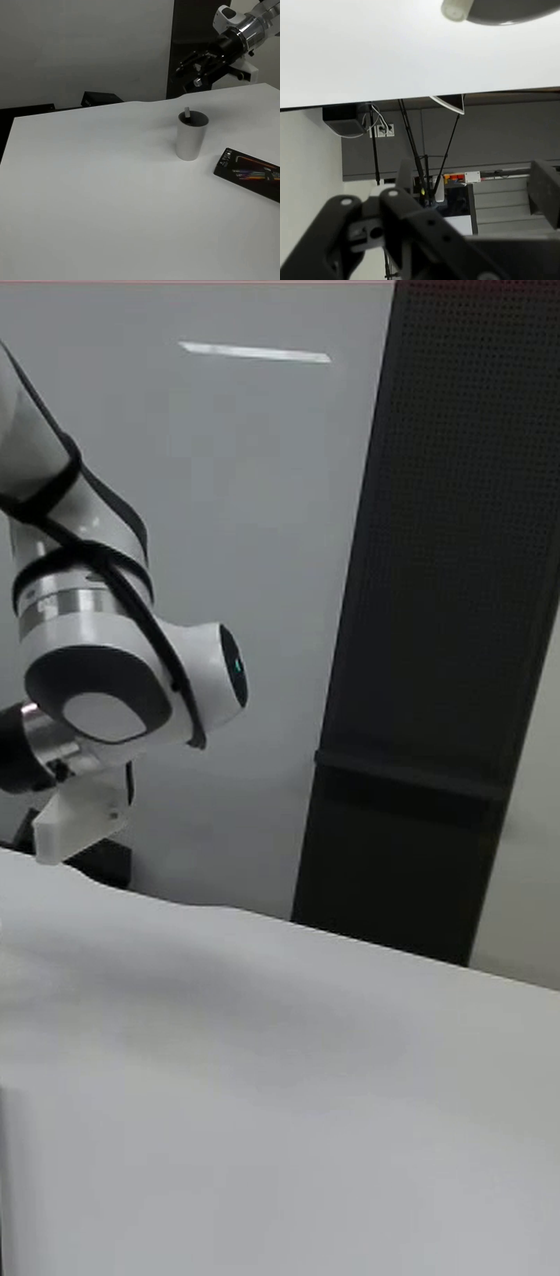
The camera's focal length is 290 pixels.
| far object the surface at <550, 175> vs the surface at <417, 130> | the surface at <417, 130> |
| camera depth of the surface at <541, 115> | 3.06m |
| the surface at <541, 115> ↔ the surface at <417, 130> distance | 1.34m |
